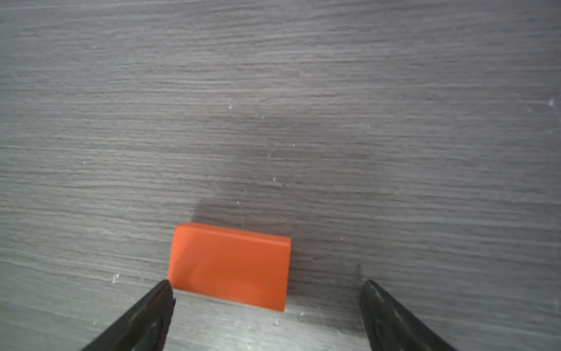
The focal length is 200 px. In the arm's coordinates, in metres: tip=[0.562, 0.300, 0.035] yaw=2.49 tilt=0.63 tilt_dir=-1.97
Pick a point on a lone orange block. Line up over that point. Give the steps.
Lone orange block: pixel (228, 266)
Spot straight below the gripper: (271, 288)
Error right in the picture ≈ -0.018 m
Error up in the picture ≈ 0.011 m
Picture right, in the arm's axes = (cos(yaw), sin(yaw)) = (cos(2.49), sin(2.49)) = (-0.795, 0.606)
Picture up, in the arm's axes = (-sin(yaw), cos(yaw)) = (-0.606, -0.795)
Move = error right × picture right + error up × picture up = -0.018 × (-0.795, 0.606) + 0.011 × (-0.606, -0.795) = (0.008, -0.020) m
Goal = tip + move = (0.562, 0.300) + (0.008, -0.020) = (0.570, 0.280) m
Distance to move = √(0.008² + (-0.020)²) = 0.022 m
Lined up before moving (within 0.02 m)? 0.022 ≥ 0.02, so no
